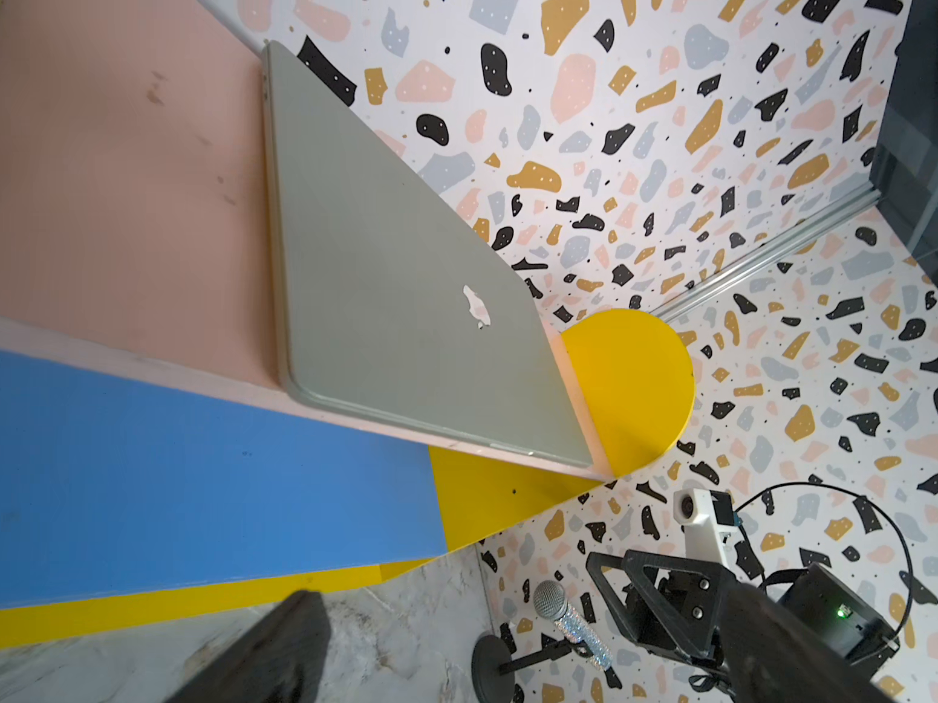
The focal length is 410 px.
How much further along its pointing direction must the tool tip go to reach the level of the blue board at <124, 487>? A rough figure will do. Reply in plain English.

Measured along the approach axis, the fingertips are short of the blue board at <124, 487> by 17 cm.

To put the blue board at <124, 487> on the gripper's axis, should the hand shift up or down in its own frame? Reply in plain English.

For pointing at the blue board at <124, 487>, the required vertical shift in the end effector's frame is down.

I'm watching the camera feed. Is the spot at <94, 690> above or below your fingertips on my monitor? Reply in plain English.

In the camera image, the spot at <94, 690> is below the fingertips.

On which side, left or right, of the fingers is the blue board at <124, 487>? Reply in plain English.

In the photo, the blue board at <124, 487> is found to the left of the gripper.

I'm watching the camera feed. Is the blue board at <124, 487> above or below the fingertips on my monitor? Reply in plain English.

The blue board at <124, 487> appears above the fingertips in the image.

